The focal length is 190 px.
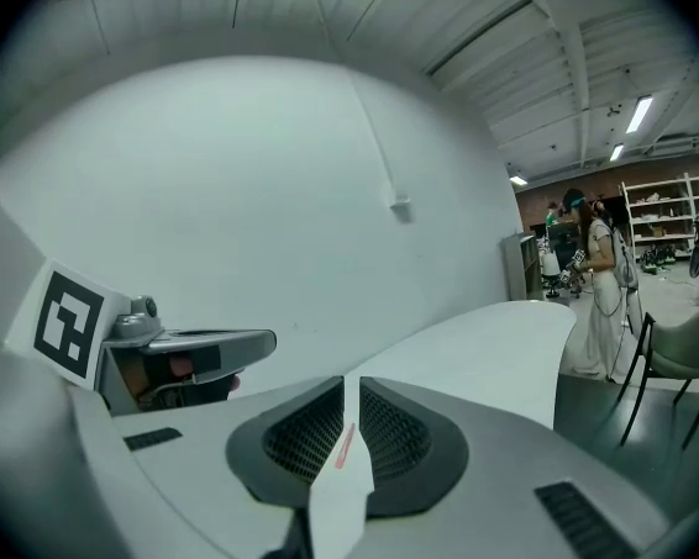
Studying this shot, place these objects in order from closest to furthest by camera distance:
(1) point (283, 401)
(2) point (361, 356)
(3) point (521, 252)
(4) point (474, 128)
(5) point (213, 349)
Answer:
(1) point (283, 401) < (5) point (213, 349) < (2) point (361, 356) < (3) point (521, 252) < (4) point (474, 128)

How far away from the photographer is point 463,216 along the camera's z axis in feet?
3.21

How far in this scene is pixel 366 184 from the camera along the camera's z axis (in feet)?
2.25

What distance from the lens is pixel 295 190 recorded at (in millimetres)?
569

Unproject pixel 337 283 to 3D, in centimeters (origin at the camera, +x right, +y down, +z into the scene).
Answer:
(-3.9, 1.3, 61.7)

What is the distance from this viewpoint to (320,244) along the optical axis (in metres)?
0.60

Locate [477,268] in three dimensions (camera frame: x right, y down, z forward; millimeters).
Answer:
(781, -72, 1015)

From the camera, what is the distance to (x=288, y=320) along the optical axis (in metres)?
0.54

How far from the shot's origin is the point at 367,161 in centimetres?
69.6

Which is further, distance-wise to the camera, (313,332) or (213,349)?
(313,332)

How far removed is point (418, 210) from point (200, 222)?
831 mm

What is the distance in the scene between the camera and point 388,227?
72.1 cm

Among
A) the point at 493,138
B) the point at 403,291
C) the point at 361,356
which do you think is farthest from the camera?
the point at 493,138

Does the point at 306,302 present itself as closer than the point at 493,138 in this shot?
Yes

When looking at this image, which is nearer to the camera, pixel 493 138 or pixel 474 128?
pixel 474 128

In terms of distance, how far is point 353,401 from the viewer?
1.437ft

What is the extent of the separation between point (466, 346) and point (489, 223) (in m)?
1.07

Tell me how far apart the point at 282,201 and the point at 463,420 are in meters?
0.63

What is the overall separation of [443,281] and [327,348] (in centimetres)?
63.2

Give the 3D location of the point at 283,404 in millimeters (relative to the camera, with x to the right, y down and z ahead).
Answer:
(-28, 52, 67)

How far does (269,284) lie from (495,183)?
1.92 meters

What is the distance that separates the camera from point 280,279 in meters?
0.54

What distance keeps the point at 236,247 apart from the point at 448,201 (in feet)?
3.36
